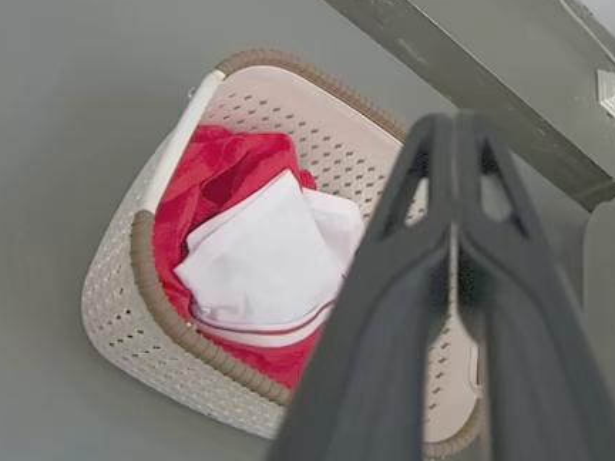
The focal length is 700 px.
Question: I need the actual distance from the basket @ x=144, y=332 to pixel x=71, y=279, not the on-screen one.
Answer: Roughly 11.5 centimeters in a straight line.

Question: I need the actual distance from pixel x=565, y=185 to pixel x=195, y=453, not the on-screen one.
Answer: Roughly 61.1 centimeters in a straight line.

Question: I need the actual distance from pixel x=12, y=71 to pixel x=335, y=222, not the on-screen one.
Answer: Roughly 26.9 centimeters in a straight line.

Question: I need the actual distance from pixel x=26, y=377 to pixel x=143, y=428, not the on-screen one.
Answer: Roughly 8.3 centimeters in a straight line.

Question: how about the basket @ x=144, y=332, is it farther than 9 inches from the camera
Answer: Yes

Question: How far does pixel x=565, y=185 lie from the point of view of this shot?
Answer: Roughly 91.8 centimeters from the viewpoint.

